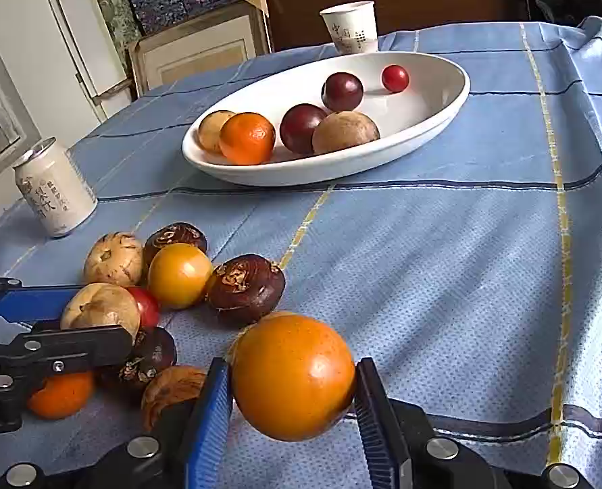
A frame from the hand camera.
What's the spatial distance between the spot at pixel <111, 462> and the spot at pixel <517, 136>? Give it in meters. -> 0.325 m
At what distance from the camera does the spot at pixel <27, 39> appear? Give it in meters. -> 1.174 m
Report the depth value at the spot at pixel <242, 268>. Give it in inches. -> 8.6 in
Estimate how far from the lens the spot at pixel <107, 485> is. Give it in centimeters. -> 6.1 cm
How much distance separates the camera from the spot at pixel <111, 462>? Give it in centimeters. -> 6.8 cm
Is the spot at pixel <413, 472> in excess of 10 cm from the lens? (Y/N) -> N
